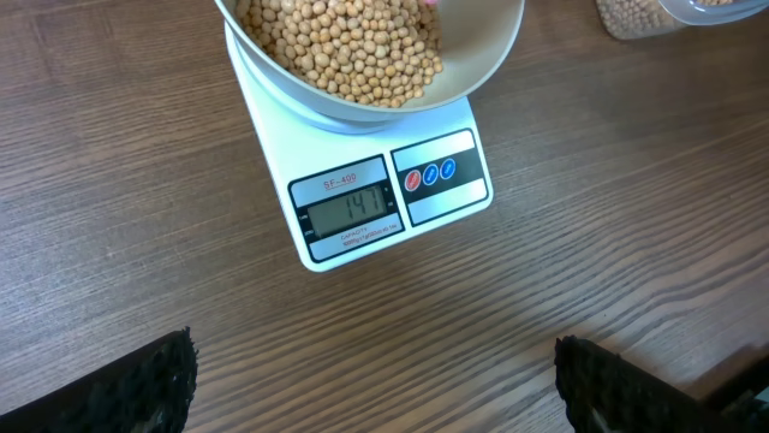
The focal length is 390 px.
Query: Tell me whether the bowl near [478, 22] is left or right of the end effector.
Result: right
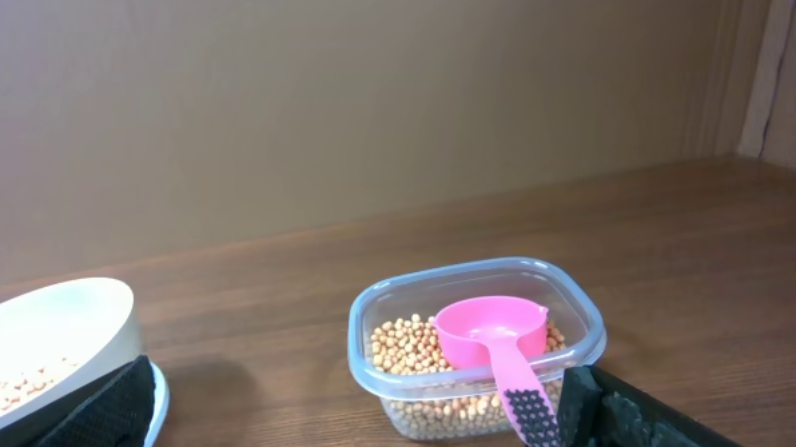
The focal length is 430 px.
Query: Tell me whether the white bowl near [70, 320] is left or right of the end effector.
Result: left
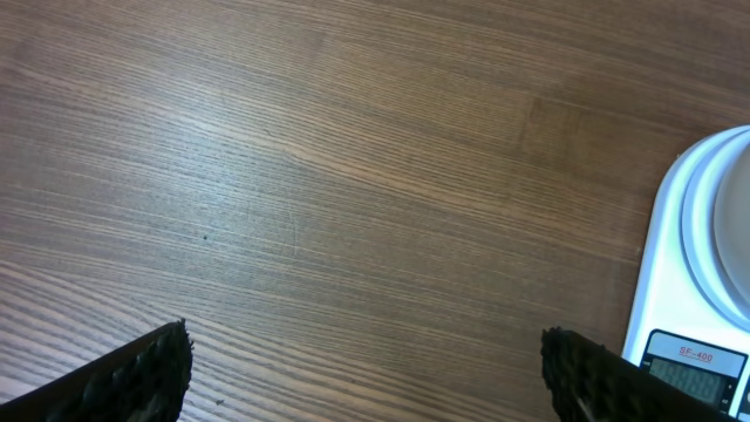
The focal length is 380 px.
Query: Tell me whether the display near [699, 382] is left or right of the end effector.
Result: right
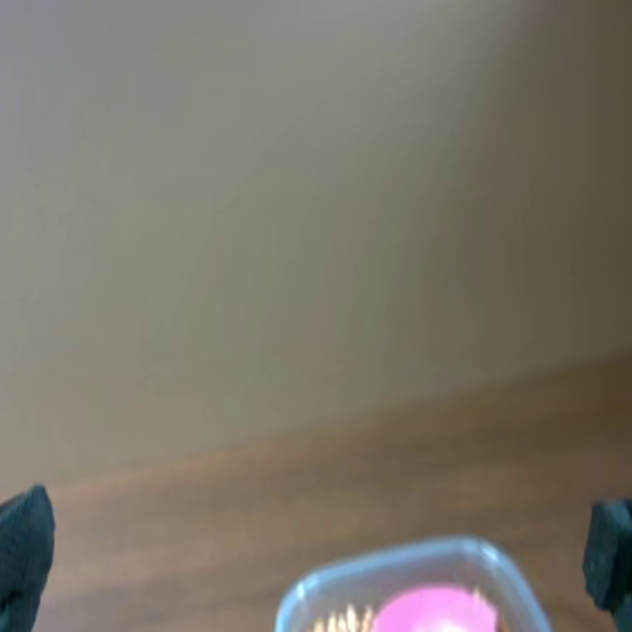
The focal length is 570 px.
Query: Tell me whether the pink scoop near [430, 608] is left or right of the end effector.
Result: right
